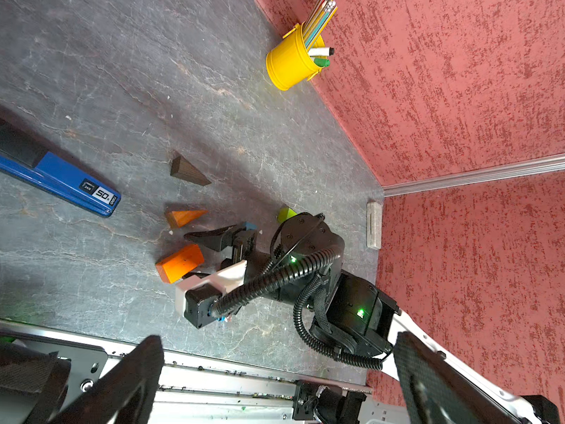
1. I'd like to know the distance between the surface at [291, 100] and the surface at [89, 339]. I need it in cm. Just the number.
61.3
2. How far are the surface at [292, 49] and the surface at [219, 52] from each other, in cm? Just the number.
16.0
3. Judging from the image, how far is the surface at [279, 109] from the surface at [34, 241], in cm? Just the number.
51.3
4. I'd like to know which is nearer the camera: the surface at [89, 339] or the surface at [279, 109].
surface at [89, 339]
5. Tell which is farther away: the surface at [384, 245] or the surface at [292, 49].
surface at [384, 245]
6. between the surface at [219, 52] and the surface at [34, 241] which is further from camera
surface at [219, 52]
